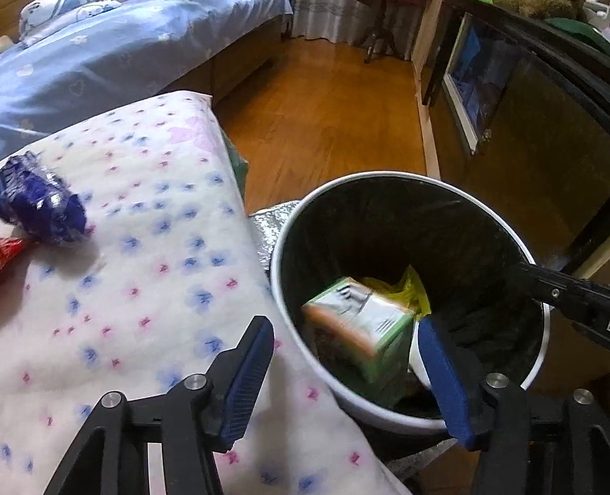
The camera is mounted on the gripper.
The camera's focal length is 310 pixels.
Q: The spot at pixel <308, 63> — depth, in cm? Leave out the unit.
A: 164.8
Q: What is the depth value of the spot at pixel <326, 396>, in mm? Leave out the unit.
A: 129
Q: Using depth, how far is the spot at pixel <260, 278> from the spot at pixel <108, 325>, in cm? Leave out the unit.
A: 8.7
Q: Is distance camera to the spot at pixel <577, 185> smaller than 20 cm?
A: no
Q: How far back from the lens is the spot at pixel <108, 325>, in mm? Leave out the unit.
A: 134
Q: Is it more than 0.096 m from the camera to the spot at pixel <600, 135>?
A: yes
